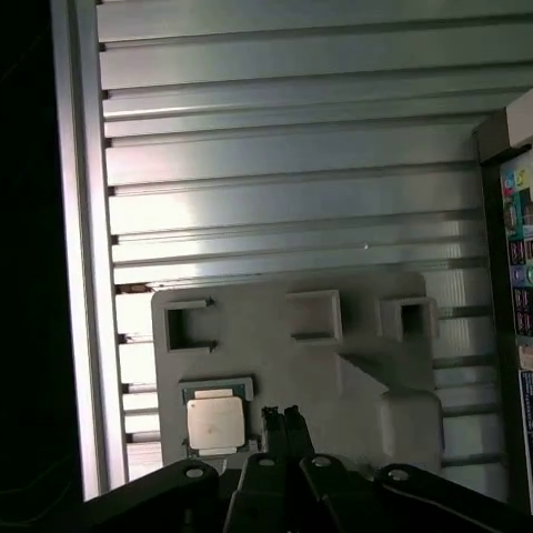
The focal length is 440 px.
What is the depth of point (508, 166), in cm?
32.8
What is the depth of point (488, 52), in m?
0.35
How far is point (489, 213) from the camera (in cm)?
33.7
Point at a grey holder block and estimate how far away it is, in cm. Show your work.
Pixel: (403, 317)
Opposite edges: (377, 321), (437, 317)
Size in the image = √((437 - 377)² + (321 - 317)²) = 60 px
Actual size ≈ 4.6 cm
Depth = focal length × actual size / size in the image = 440 × 4.6 / 60 = 33.7 cm
